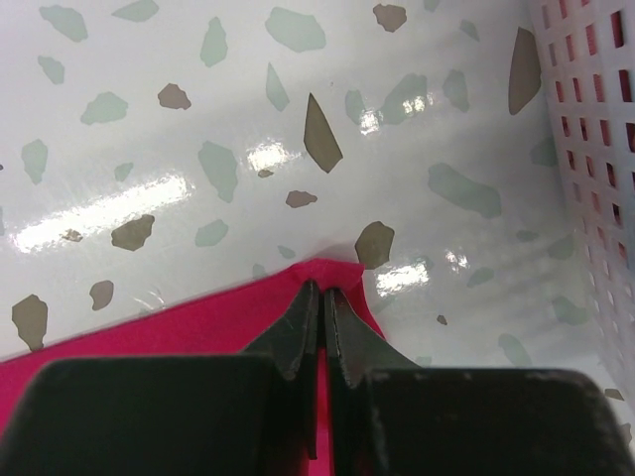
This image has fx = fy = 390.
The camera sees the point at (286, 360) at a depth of 3 inches.
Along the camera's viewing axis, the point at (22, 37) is 5 inches out.
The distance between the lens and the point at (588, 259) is 5 inches.
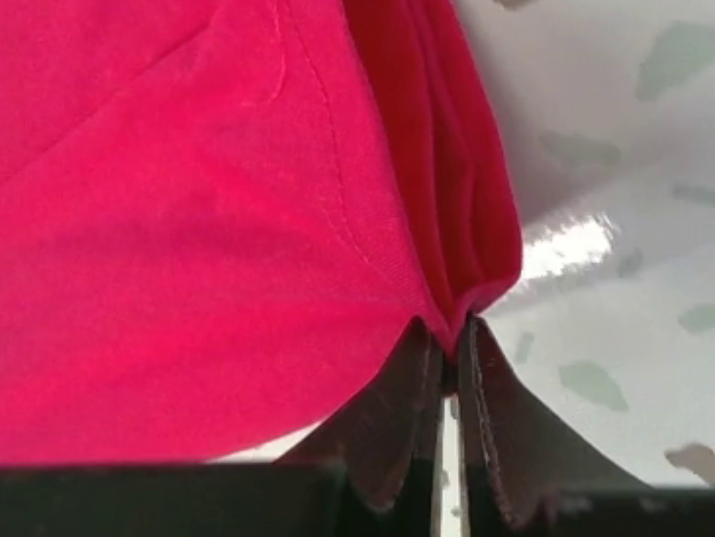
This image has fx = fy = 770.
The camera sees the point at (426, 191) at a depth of 6 inches.
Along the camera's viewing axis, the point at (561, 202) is 7 inches out.
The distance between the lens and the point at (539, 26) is 6 inches.
